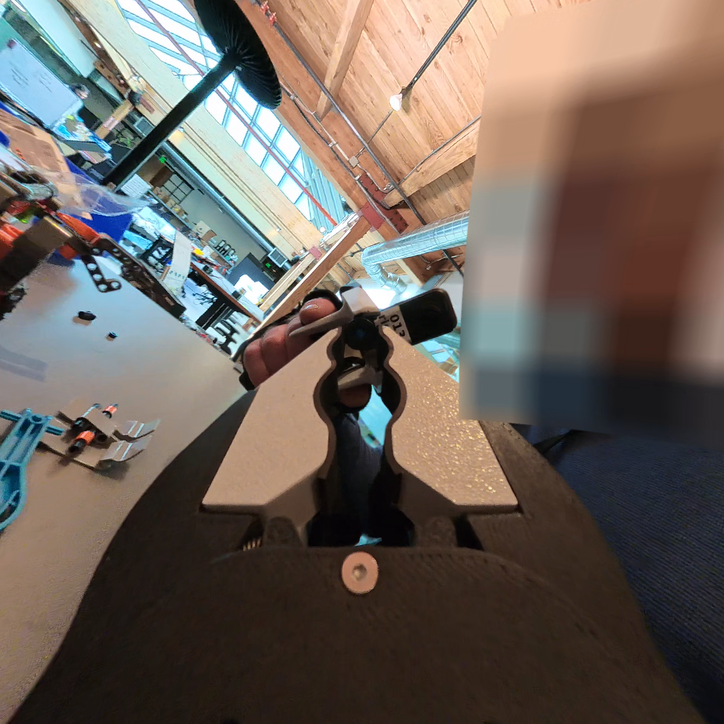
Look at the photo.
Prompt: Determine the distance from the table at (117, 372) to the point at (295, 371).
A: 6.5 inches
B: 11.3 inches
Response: B

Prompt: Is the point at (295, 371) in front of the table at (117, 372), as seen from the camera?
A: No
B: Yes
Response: B

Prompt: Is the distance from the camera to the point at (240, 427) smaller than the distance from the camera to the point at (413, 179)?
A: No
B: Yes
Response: B

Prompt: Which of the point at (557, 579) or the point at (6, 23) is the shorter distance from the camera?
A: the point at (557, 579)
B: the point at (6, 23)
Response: A

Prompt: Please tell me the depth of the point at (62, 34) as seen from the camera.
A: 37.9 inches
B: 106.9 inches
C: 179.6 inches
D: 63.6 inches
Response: C

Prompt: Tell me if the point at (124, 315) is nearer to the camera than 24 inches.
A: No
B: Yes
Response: B

